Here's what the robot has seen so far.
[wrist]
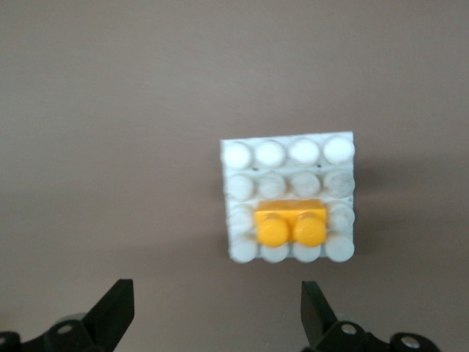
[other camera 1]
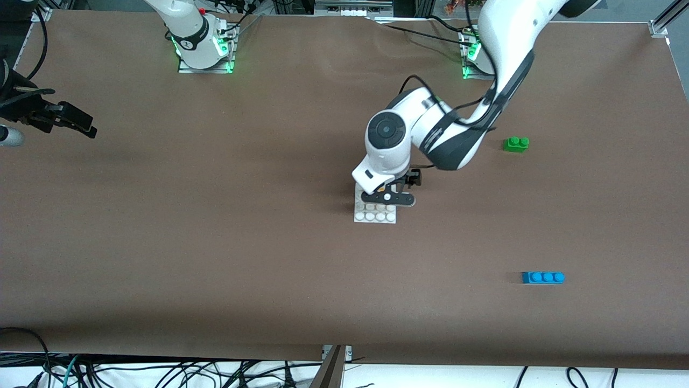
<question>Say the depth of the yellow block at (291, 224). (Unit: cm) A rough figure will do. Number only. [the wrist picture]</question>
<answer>25</answer>
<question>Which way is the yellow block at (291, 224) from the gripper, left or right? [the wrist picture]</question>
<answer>right</answer>
